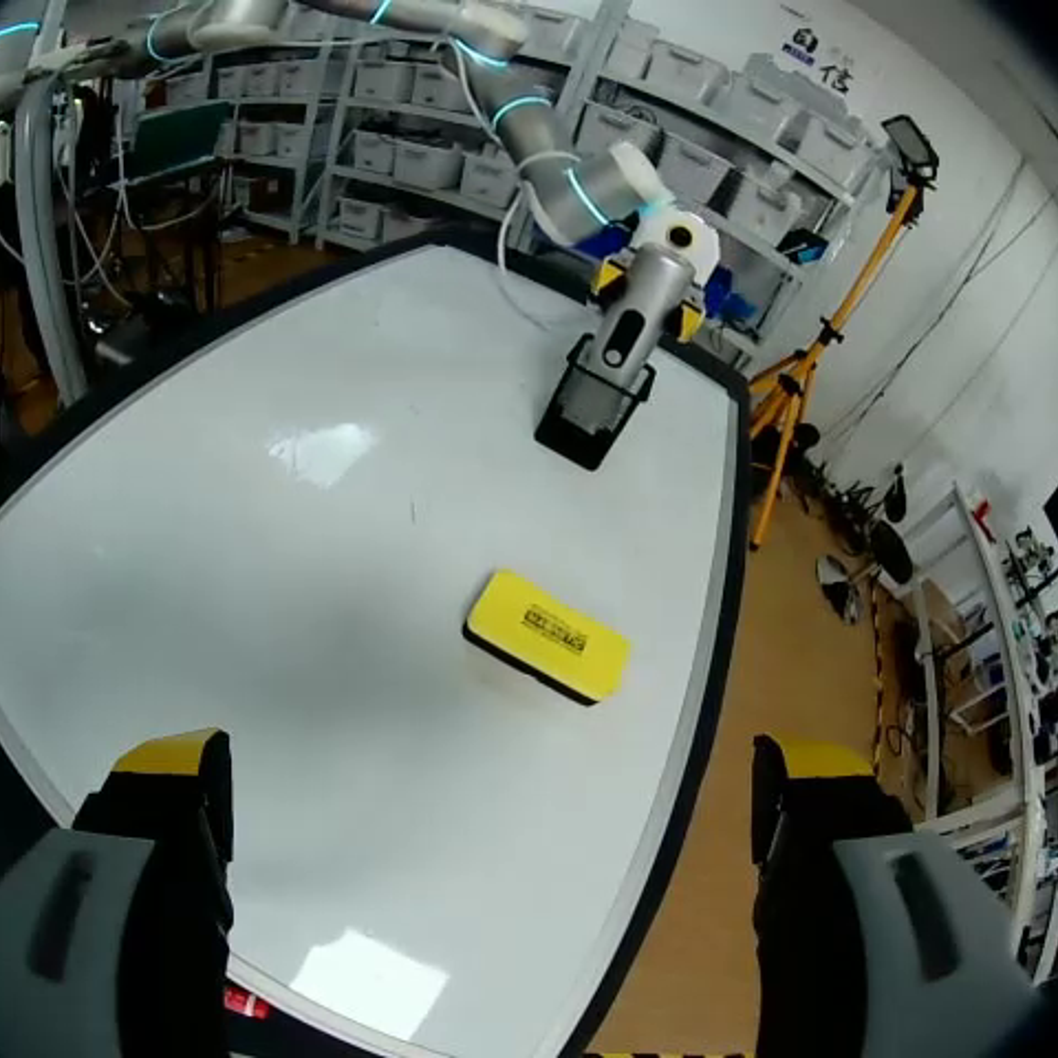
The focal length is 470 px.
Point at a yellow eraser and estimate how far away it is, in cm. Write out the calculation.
Pixel: (516, 622)
Opposite edges: (480, 599), (620, 682)
Size in pixels = sqrt((620 - 480)^2 + (682 - 599)^2) = 163 px
True size: about 11.0 cm
Distance from the camera = focal length * true size / size in pixels = 470 * 11.0 / 163 = 31.7 cm
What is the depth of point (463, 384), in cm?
47.1
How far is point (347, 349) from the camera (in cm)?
45.9
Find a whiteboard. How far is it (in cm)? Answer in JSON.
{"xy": [256, 556], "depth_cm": 29.9}
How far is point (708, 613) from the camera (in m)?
0.385
